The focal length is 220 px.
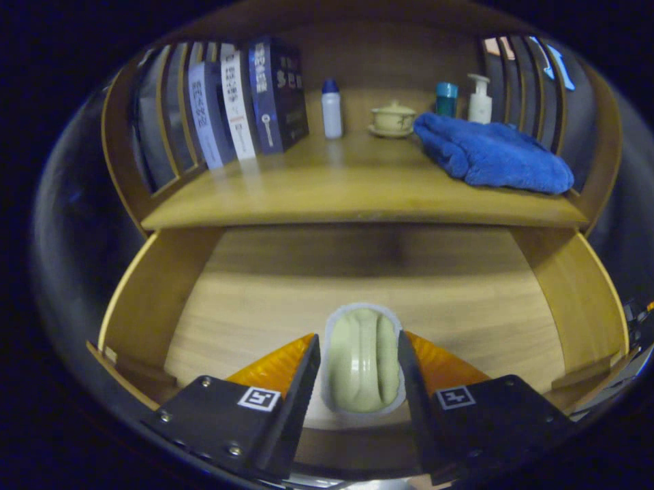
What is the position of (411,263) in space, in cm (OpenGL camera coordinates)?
(10.5, -2.6, -26.5)

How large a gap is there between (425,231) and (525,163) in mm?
186

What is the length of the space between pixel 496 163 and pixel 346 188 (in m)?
0.14

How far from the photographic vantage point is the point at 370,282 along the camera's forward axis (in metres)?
0.25

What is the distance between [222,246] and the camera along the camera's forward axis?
343 millimetres

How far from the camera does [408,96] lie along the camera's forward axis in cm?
34.3

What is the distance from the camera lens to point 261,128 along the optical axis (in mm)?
292

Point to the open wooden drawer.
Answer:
[146,300]

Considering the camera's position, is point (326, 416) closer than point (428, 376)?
No

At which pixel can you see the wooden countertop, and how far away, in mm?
[345, 190], 187 mm

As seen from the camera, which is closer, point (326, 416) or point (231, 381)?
point (231, 381)

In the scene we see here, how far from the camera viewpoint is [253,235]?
0.35 m

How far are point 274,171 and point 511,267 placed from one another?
0.34 meters

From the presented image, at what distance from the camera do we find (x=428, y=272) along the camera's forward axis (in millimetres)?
249

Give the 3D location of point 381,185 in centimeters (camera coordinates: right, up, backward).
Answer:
(4.6, 6.1, -18.7)

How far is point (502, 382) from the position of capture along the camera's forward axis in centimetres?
5.1

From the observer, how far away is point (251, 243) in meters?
0.34

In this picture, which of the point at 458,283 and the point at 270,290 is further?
the point at 270,290

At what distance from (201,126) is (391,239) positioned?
371 millimetres
